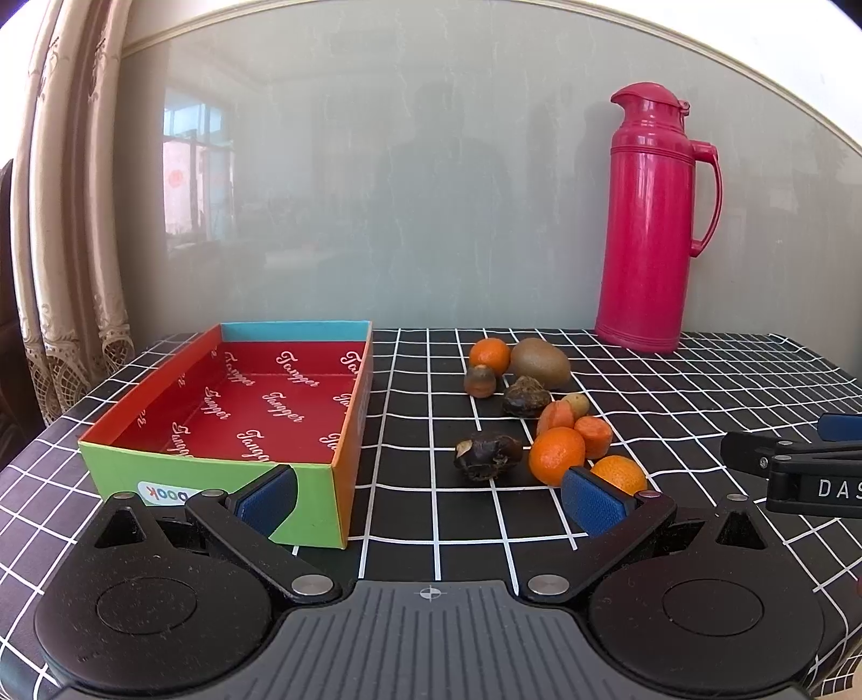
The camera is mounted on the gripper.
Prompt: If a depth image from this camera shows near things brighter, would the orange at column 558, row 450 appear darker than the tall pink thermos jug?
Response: No

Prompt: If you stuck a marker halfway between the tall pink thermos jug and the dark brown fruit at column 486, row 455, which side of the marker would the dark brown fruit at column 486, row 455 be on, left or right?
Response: Left

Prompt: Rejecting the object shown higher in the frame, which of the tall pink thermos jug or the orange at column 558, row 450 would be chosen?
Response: The orange

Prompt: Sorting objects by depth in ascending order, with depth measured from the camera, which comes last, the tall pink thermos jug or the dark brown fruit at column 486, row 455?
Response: The tall pink thermos jug

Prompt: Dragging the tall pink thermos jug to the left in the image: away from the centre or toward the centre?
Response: Toward the centre

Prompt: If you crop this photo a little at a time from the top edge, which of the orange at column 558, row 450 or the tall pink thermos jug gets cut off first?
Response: The tall pink thermos jug

